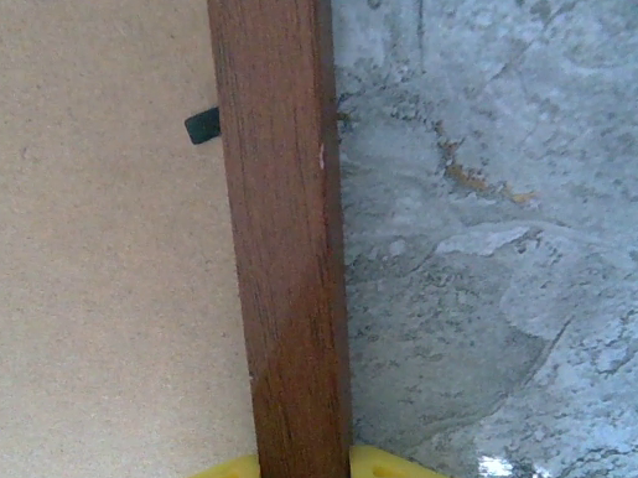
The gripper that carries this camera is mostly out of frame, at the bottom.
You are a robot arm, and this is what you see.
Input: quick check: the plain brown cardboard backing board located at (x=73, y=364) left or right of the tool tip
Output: Left, that's it.
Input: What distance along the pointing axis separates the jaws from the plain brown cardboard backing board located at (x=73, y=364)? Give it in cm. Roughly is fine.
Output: Estimated 2 centimeters.
